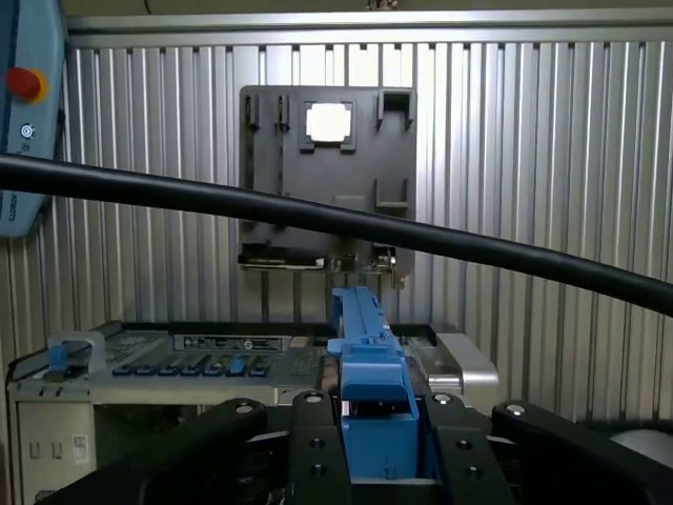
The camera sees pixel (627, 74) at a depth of 47.7cm.
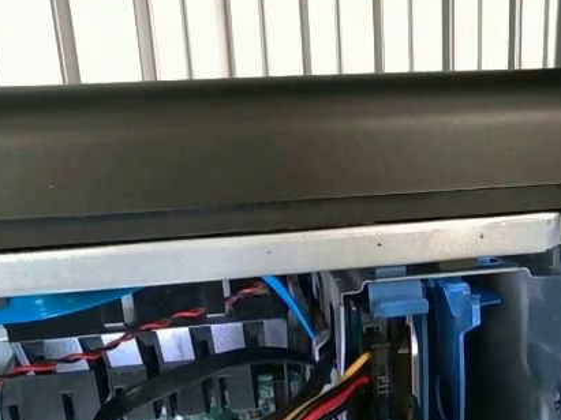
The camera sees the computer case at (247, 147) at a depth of 13.2cm.
